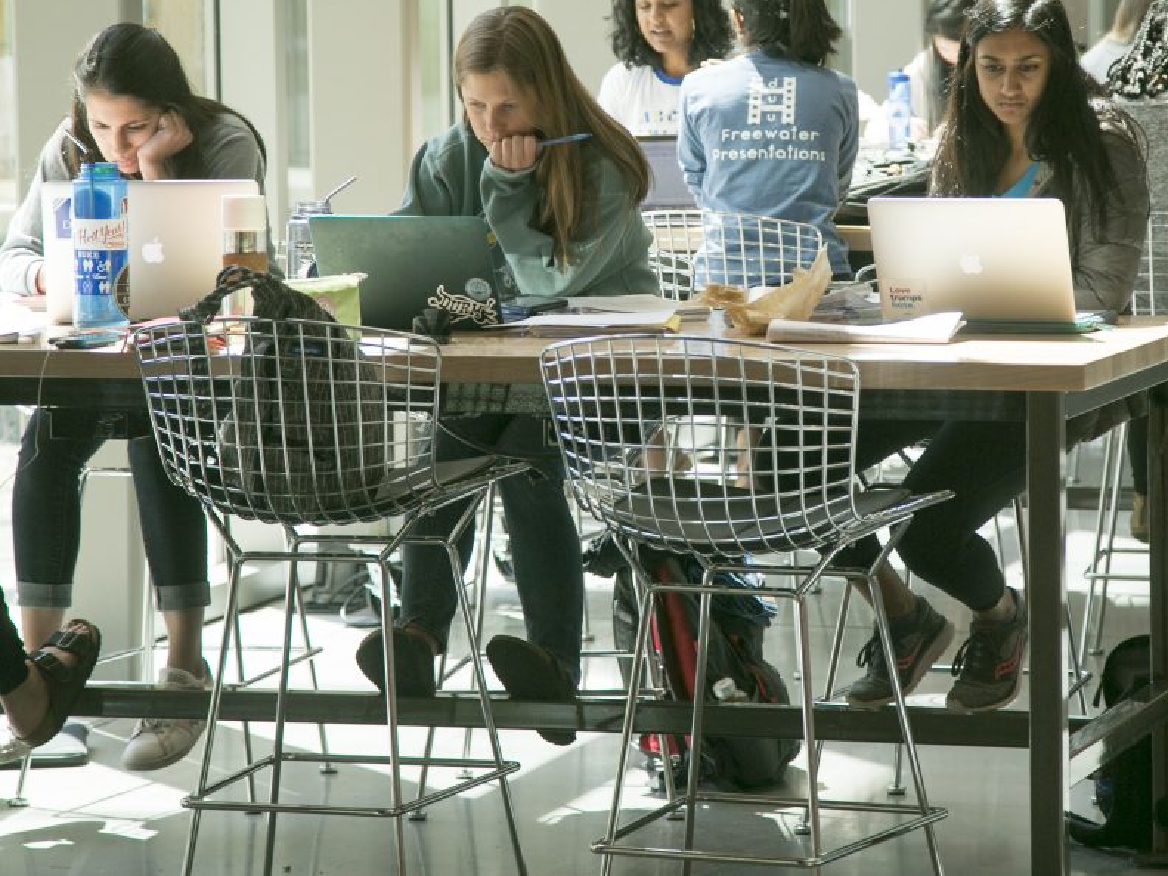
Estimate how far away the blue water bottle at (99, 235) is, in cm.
727.3
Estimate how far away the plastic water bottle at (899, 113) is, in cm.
1497.7
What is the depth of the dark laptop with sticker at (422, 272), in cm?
709.8
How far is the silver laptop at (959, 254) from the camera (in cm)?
677.3
